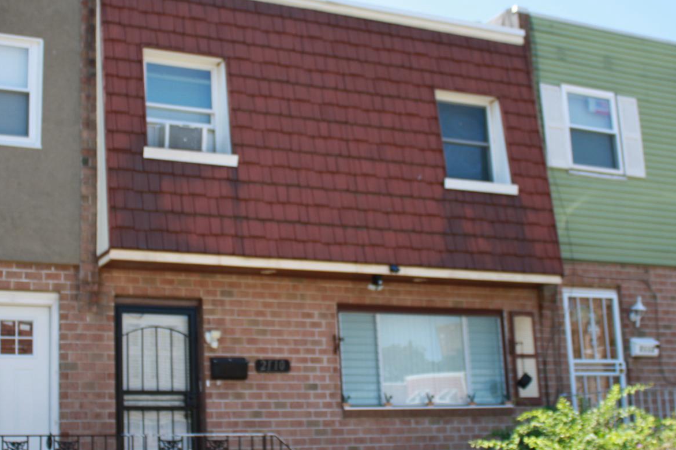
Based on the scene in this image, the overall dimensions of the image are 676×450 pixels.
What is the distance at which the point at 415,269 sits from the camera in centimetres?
1257

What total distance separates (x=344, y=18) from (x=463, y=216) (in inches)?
111

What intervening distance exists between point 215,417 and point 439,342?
10.6ft

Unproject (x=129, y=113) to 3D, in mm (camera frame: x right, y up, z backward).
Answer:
(-2205, 1179, -11391)

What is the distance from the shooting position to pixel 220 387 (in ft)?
38.0

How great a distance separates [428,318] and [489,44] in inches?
150

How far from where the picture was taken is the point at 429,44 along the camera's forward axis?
13.9m

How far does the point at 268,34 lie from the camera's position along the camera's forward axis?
12.7 meters

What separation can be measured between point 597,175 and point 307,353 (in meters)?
5.23

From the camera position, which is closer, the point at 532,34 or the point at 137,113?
the point at 137,113

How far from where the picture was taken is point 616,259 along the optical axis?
14798mm

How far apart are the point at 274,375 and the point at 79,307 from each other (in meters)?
2.30

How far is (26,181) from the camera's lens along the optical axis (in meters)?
11.1

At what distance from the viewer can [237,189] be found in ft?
38.5

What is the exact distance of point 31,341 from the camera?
10940 mm

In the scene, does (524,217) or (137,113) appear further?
(524,217)

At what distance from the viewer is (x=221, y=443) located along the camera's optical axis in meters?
10.9

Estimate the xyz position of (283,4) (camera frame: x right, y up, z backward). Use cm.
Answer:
(-66, 263, -1299)

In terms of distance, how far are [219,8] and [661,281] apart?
7.15 meters

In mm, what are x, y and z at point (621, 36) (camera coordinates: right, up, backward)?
(4075, 2713, -15927)

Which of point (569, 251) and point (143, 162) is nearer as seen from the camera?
point (143, 162)
